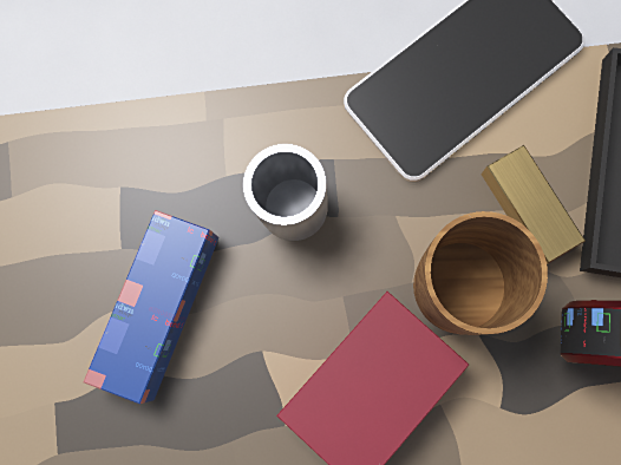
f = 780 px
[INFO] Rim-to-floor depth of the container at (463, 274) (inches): 3.6 inches
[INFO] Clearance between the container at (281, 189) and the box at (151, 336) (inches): 1.1 inches
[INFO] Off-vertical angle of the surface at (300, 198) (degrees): 90°
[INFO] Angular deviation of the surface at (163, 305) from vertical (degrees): 90°
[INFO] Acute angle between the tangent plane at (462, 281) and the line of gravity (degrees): 90°
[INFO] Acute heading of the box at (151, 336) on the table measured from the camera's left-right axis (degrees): 70°
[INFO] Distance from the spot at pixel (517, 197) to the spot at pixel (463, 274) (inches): 2.4 inches
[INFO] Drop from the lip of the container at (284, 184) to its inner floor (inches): 2.8 inches
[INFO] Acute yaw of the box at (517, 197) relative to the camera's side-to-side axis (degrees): 60°
